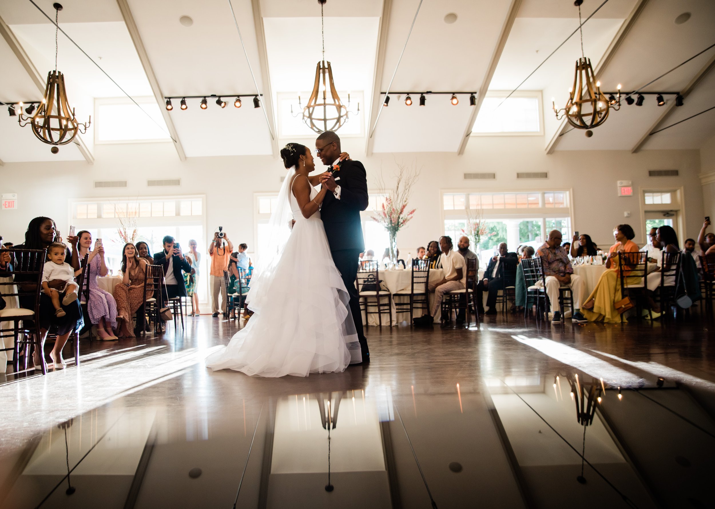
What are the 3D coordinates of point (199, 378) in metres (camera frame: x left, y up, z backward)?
(1.02, -0.80, -2.89)

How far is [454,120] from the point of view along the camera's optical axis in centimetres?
1083

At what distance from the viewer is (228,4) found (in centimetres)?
825

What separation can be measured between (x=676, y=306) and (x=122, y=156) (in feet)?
39.5

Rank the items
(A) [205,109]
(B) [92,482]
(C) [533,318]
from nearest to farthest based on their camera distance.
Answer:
(B) [92,482] < (C) [533,318] < (A) [205,109]

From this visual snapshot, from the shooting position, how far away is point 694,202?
11945 millimetres

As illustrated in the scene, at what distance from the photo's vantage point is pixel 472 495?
1.11 metres

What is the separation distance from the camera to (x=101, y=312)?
17.1ft

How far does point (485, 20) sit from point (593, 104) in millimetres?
3525

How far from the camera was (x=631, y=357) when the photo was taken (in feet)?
10.2

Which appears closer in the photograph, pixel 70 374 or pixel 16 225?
pixel 70 374

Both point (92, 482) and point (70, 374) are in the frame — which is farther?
point (70, 374)

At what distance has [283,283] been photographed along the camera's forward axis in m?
3.06

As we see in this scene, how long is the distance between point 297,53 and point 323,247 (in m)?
8.15

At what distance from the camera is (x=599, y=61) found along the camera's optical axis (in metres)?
9.54

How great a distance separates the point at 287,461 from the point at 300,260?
6.03 feet

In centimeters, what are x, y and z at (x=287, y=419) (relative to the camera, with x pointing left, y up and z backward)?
(29, -69, -187)

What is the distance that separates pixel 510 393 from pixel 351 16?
830 centimetres

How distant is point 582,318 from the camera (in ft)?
19.3

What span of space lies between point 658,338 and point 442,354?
213cm

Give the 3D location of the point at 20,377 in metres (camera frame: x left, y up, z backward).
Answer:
(2.37, -0.87, -3.17)

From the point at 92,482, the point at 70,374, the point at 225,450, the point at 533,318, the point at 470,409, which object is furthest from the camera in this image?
the point at 533,318

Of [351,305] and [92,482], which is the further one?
[351,305]
